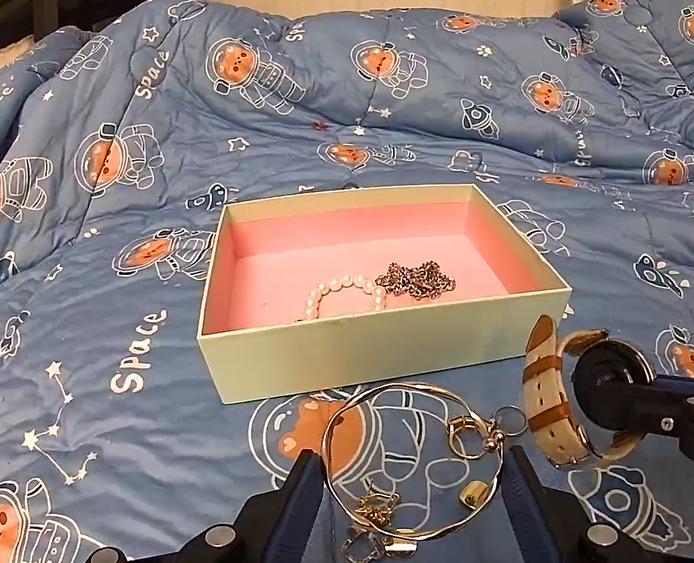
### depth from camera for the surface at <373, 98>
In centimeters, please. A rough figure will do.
52 cm

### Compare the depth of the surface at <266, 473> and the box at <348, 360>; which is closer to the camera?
the surface at <266, 473>

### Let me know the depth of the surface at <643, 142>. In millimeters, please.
474 mm

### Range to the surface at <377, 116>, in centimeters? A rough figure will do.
53 cm

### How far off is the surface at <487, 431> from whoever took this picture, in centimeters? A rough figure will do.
19 cm

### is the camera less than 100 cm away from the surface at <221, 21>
yes

